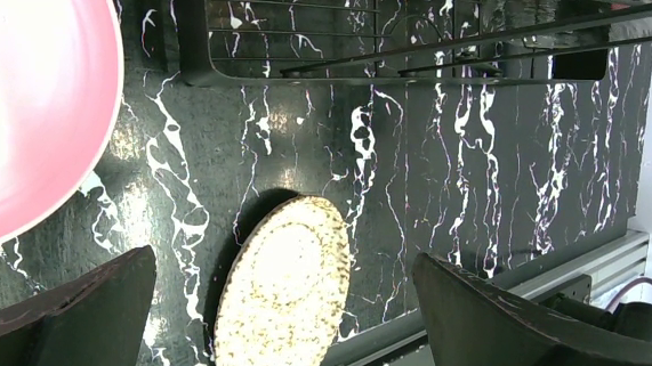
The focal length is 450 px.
<question>In a right-to-left scan of the image, is the pink plate seen at (x=25, y=56) met before or after the midpoint?</question>
<answer>after</answer>
<question>After spinning the image half a turn, is the pink plate seen at (x=25, y=56) on the right-hand side?</question>
<answer>yes</answer>
